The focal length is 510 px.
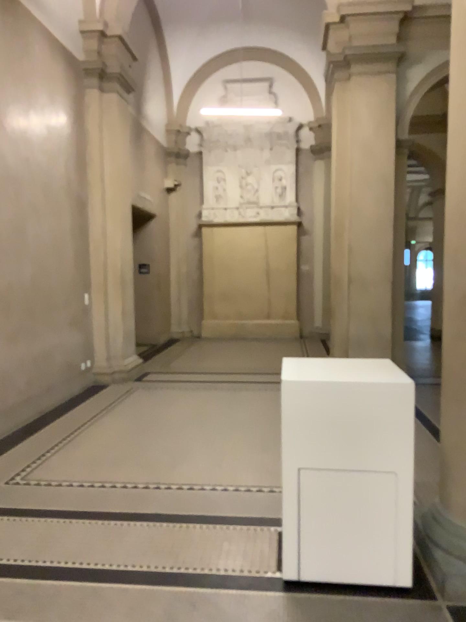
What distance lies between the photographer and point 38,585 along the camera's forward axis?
8.01 ft

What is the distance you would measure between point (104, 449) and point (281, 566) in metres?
2.16

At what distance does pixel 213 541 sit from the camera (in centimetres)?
283

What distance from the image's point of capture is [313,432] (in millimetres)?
2383

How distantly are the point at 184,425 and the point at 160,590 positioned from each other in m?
2.49

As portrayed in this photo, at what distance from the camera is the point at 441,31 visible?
8.64 ft

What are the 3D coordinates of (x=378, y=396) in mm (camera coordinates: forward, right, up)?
(2340, 660, -396)

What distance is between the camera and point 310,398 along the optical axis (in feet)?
7.78

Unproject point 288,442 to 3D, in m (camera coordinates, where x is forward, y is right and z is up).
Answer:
(2.40, 0.26, -0.62)

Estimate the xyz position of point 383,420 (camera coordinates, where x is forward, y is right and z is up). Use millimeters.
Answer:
(2348, 684, -508)

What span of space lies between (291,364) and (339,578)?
3.37 feet

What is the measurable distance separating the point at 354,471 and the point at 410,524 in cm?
36

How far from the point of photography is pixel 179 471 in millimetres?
3812

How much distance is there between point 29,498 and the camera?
134 inches

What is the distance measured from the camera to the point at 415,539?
8.51 feet

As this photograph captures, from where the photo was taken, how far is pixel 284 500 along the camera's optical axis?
7.94ft
